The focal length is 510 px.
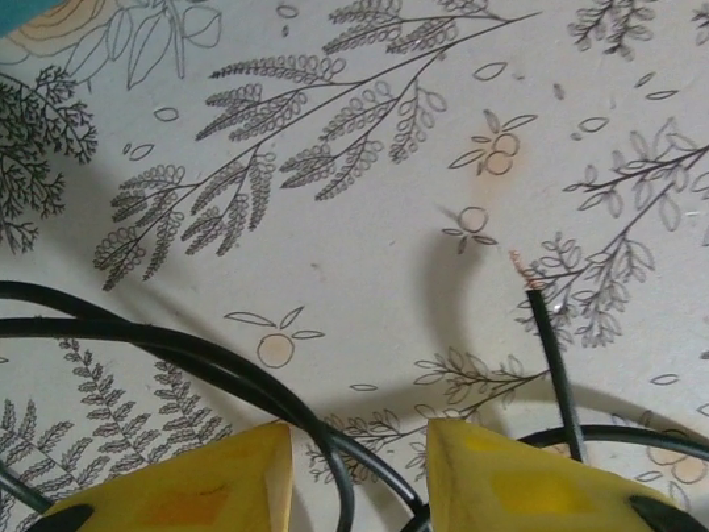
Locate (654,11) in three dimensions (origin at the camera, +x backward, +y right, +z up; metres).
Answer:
(-0.100, 0.059, 0.050)

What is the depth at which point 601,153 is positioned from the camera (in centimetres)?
10.4

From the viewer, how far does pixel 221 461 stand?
0.076 meters

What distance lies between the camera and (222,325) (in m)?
0.117

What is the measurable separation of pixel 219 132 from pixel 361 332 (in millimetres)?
54

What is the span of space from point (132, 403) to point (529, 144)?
107mm

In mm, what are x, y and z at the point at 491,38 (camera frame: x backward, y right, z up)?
(-104, 28, 46)

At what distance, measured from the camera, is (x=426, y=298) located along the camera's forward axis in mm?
111

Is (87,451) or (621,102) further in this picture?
(87,451)

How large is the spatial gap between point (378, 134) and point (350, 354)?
4.8cm

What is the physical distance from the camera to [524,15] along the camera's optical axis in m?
0.103

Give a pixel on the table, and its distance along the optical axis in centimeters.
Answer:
(358, 179), 11.0 centimeters

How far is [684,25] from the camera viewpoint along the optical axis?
10.0 cm

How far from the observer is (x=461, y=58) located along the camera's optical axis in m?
0.105

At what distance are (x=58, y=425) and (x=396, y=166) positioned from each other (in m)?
0.102

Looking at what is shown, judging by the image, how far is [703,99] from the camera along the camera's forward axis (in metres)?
0.101
